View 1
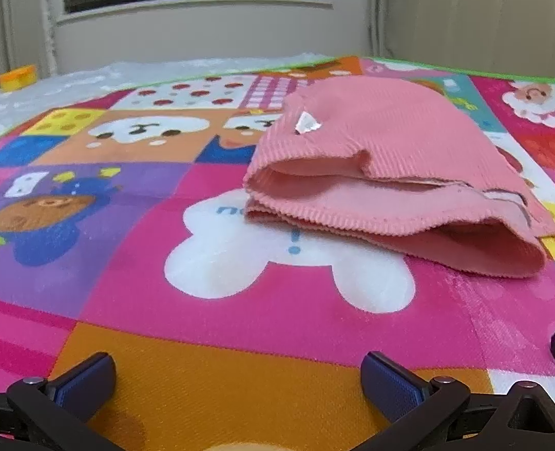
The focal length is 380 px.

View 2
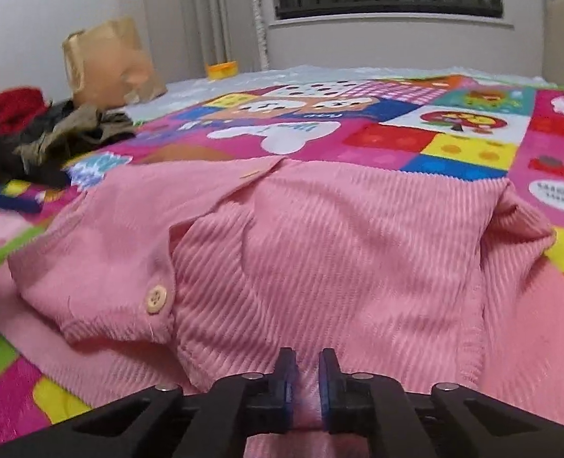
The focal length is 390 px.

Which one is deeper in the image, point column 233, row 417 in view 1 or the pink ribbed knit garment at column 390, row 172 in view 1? pink ribbed knit garment at column 390, row 172 in view 1
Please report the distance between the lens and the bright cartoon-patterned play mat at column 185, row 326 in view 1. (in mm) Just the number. 161
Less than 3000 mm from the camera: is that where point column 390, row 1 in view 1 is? yes
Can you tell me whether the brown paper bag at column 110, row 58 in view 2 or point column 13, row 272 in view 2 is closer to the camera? point column 13, row 272 in view 2
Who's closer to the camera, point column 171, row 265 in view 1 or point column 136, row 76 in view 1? point column 171, row 265 in view 1
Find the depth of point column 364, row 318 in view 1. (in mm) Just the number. 171
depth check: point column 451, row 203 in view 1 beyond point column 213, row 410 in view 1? yes
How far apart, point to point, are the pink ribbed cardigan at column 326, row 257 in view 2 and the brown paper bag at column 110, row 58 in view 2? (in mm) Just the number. 1220
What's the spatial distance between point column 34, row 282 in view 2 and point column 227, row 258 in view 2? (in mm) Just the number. 141
